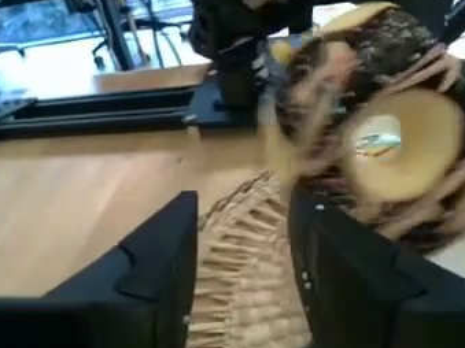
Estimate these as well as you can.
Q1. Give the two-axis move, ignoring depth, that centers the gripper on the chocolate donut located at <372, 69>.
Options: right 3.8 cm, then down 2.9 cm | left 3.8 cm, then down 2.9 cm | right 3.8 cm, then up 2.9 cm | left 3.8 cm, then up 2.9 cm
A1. right 3.8 cm, then up 2.9 cm

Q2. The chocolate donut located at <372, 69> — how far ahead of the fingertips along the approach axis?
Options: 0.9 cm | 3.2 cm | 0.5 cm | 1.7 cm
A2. 3.2 cm

